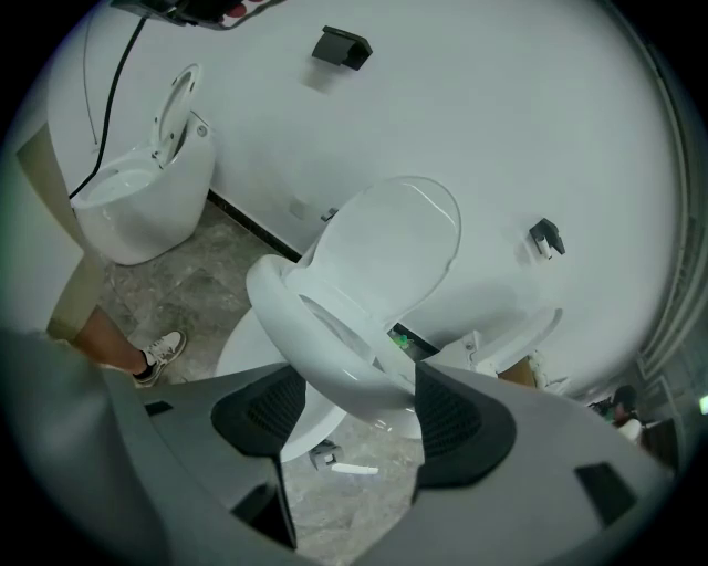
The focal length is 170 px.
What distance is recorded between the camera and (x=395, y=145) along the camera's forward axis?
52.4 cm

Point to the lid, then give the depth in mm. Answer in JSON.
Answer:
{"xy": [398, 243], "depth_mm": 437}

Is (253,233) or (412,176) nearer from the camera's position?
(412,176)

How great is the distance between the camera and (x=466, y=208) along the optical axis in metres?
0.59

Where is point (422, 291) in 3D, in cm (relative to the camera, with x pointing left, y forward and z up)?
(-19.8, 48.1, -3.0)

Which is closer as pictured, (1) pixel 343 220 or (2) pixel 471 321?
(1) pixel 343 220

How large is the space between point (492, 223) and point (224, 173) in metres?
1.45

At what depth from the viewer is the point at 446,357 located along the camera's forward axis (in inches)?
35.21

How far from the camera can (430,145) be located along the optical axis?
49.0 cm

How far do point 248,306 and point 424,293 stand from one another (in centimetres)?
76.8

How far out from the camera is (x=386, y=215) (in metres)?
0.41

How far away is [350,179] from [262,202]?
52.5 cm

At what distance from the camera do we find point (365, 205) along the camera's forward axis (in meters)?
0.41

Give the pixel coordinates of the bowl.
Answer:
(242, 347)

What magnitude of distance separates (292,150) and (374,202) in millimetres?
557

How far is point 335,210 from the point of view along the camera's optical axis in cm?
49.0

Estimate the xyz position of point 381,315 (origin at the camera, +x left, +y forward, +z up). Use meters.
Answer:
(-0.083, 0.544, -0.114)

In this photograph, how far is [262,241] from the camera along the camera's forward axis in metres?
0.97
